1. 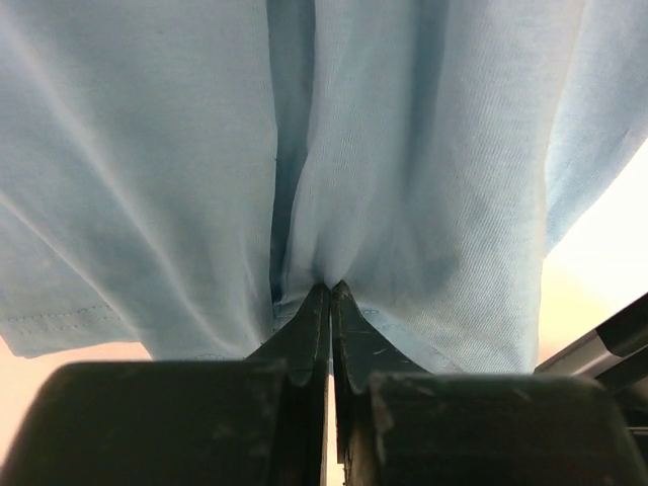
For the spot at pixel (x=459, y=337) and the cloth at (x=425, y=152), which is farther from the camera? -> The spot at pixel (x=459, y=337).
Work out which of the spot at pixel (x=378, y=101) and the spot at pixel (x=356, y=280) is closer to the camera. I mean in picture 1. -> The spot at pixel (x=378, y=101).
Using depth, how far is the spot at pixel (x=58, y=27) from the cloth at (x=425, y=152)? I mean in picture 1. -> Approximately 10.0 centimeters.
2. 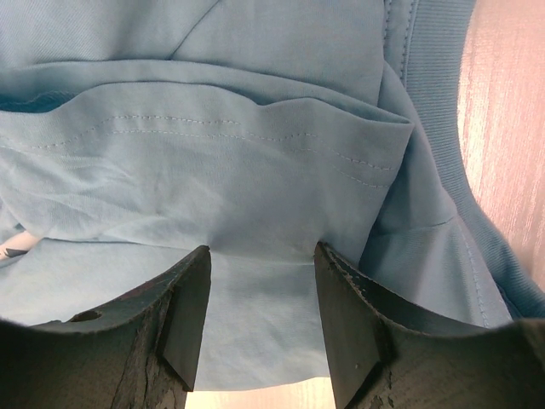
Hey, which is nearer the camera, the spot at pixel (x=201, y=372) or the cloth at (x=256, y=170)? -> The cloth at (x=256, y=170).
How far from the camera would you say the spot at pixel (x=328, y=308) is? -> Approximately 11.9 centimeters.
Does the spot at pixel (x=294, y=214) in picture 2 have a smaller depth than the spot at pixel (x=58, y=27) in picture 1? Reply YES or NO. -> NO.
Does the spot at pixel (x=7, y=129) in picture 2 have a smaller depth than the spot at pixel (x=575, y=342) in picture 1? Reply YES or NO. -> YES.
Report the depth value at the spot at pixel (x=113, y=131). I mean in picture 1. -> Approximately 11.5 centimeters.
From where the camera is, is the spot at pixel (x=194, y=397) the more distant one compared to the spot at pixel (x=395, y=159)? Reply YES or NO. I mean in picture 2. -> YES.
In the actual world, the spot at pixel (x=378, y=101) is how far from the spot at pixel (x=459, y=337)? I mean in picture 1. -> Approximately 9.6 centimeters.
